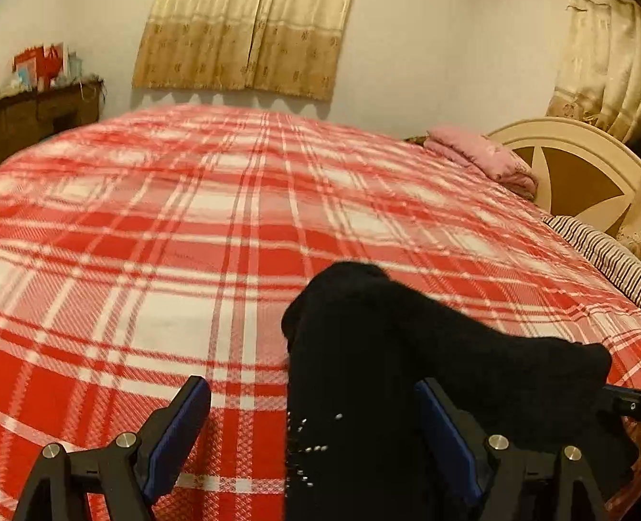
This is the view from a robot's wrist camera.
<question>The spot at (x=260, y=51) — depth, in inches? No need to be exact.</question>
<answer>68 inches</answer>
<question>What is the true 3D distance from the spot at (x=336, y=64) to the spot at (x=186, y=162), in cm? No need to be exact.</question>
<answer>204 centimetres</answer>
